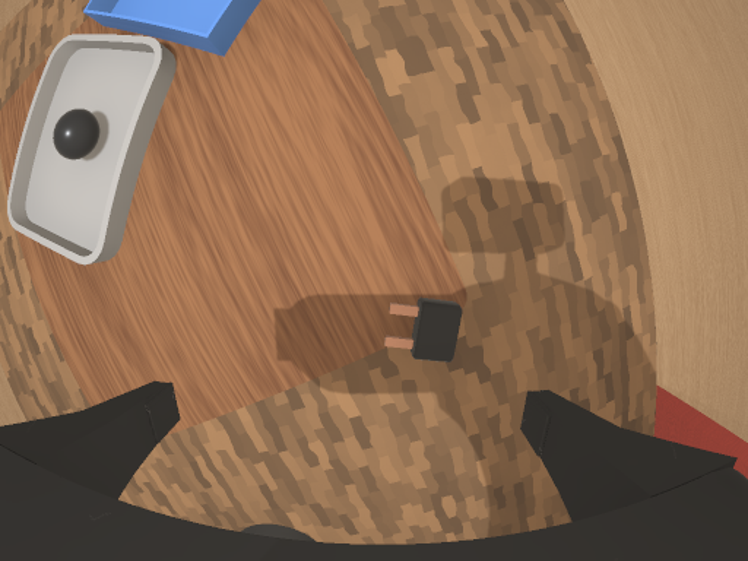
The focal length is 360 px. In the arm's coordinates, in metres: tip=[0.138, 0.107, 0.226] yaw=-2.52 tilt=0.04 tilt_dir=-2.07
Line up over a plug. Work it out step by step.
Plug: at (430, 329)
Spot straight below the gripper: (355, 307)
Error right in the image ≈ 0.046 m
Error up in the image ≈ -0.010 m
Image right, in the arm's axes = (cos(yaw), sin(yaw)) = (cos(-2.52), sin(-2.52)) = (-0.813, -0.582)
Image up, in the arm's axes = (-sin(yaw), cos(yaw)) = (0.582, -0.813)
Move = error right × image right + error up × image up = 0.046 × (-0.813, -0.582) + (-0.010) × (0.582, -0.813) = (-0.043, -0.019) m
Target = tip + move = (0.138, 0.107) + (-0.043, -0.019) = (0.095, 0.088) m
Length of the move = √((-0.043)² + (-0.019)²) = 0.047 m
Already lined up (within 0.02 m)? 0.047 ≥ 0.02, so no
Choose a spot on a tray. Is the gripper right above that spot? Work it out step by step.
Tray: at (81, 187)
Spot straight below the gripper: (355, 307)
Error right in the image ≈ -0.226 m
Error up in the image ≈ 0.094 m
Image right, in the arm's axes = (cos(yaw), sin(yaw)) = (cos(-2.52), sin(-2.52)) = (-0.813, -0.582)
Image up, in the arm's axes = (-sin(yaw), cos(yaw)) = (0.582, -0.813)
Move = error right × image right + error up × image up = -0.226 × (-0.813, -0.582) + 0.094 × (0.582, -0.813) = (0.238, 0.055) m
Target = tip + move = (0.138, 0.107) + (0.238, 0.055) = (0.376, 0.162) m
Length of the move = √(0.238² + 0.055²) = 0.244 m
Lined up (within 0.02 m)? 0.244 ≥ 0.02, so no
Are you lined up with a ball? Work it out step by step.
Ball: at (76, 133)
Spot straight below the gripper: (355, 307)
Error right in the image ≈ -0.200 m
Error up in the image ≈ 0.129 m
Image right, in the arm's axes = (cos(yaw), sin(yaw)) = (cos(-2.52), sin(-2.52)) = (-0.813, -0.582)
Image up, in the arm's axes = (-sin(yaw), cos(yaw)) = (0.582, -0.813)
Move = error right × image right + error up × image up = -0.200 × (-0.813, -0.582) + 0.129 × (0.582, -0.813) = (0.238, 0.012) m
Target = tip + move = (0.138, 0.107) + (0.238, 0.012) = (0.376, 0.119) m
Length of the move = √(0.238² + 0.012²) = 0.238 m
Lined up (within 0.02 m)? 0.238 ≥ 0.02, so no
